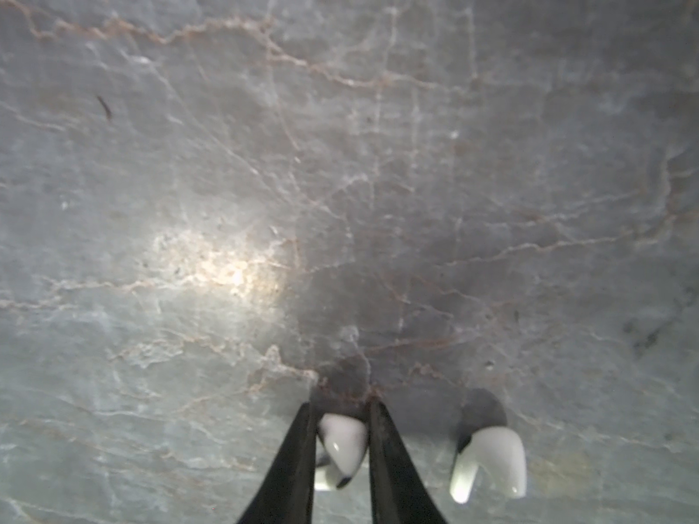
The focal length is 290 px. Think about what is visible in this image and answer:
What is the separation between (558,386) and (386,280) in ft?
0.201

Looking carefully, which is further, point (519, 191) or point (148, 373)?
point (148, 373)

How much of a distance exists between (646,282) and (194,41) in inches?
4.94

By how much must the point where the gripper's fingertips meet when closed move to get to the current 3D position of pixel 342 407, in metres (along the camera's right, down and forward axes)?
(0.001, -0.003, 0.001)

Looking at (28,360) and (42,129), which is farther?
(28,360)

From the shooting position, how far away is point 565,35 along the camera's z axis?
6.2cm

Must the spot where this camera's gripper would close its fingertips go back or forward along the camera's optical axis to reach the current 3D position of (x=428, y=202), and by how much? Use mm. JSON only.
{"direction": "back", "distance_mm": 22}

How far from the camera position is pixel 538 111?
6.7cm

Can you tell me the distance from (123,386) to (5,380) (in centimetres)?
4.3

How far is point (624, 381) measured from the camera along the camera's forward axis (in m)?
0.090

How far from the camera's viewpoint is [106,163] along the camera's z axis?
0.074 m

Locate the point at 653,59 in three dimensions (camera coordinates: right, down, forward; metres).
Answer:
(0.065, -0.041, 0.063)

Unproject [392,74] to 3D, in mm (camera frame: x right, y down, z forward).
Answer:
(10, -40, 65)

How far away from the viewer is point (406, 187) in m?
0.073

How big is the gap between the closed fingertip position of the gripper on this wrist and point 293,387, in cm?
1.7

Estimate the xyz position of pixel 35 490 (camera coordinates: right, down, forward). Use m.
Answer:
(-0.126, 0.086, 0.118)

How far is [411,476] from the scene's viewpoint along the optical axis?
2.61 inches

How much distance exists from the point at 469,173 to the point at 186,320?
0.291 feet

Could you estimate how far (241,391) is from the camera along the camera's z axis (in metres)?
0.097

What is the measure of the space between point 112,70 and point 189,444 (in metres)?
0.111

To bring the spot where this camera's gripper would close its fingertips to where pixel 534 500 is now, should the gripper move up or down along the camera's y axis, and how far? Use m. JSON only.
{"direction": "down", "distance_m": 0.031}

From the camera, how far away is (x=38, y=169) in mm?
75

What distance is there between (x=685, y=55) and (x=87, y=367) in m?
0.177

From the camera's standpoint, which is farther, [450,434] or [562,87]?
[450,434]

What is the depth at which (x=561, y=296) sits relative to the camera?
0.082m
